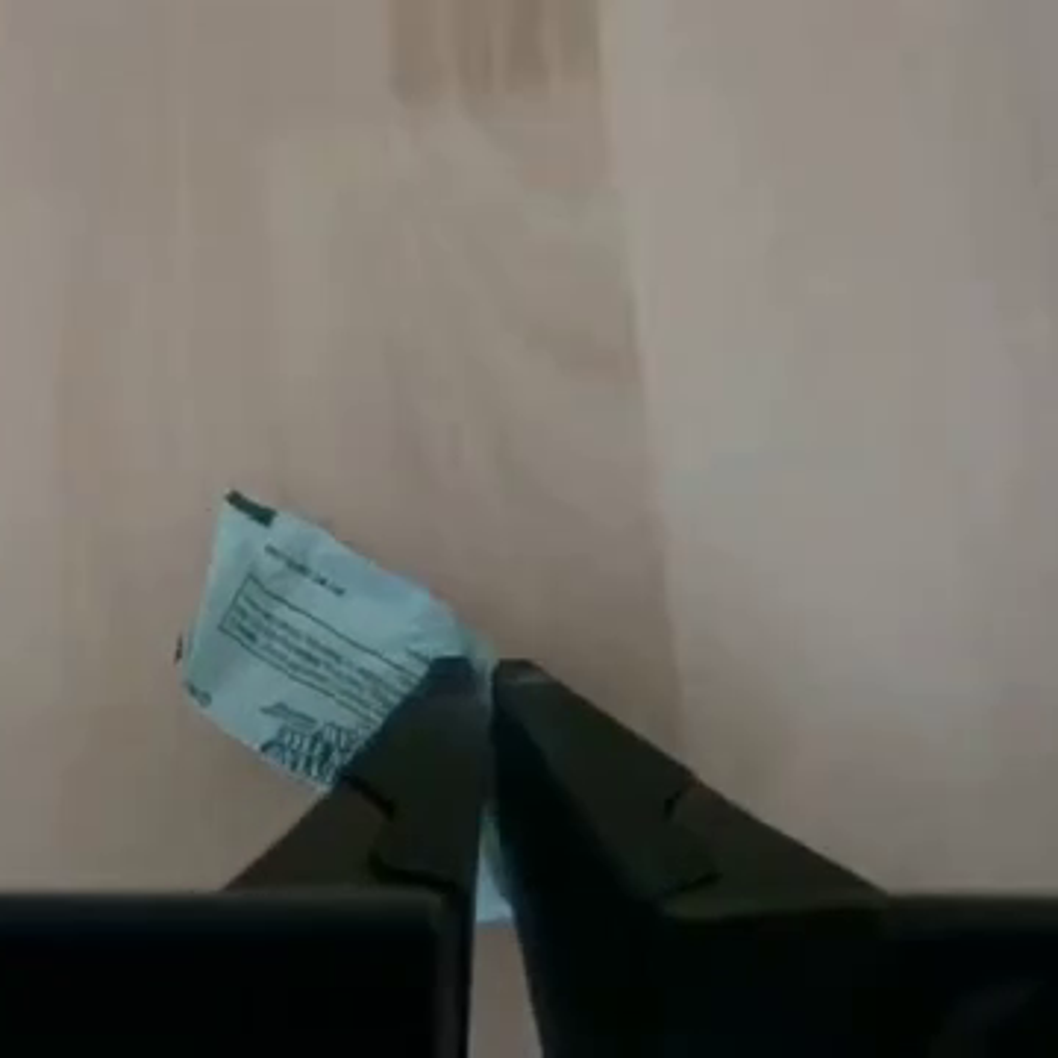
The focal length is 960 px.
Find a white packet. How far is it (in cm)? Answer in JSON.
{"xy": [304, 650], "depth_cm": 11.8}
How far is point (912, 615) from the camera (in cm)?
10.9
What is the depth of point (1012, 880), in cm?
10.3
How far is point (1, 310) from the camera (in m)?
0.147
